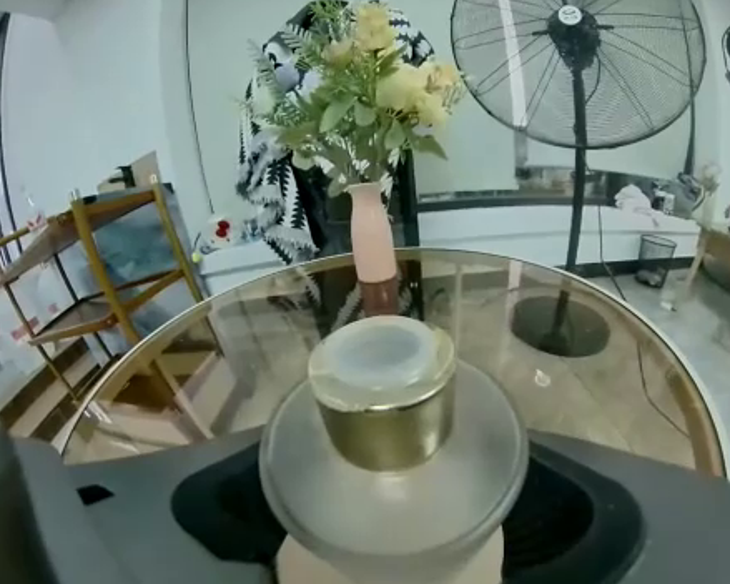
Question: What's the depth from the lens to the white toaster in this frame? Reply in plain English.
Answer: I'd need a view that shows the white toaster, and this one doesn't.

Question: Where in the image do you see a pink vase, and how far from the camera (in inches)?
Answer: [373, 253], 13.2 inches

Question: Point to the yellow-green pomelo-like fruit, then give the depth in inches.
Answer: I can't answer that: there isn't a yellow-green pomelo-like fruit in the photo.

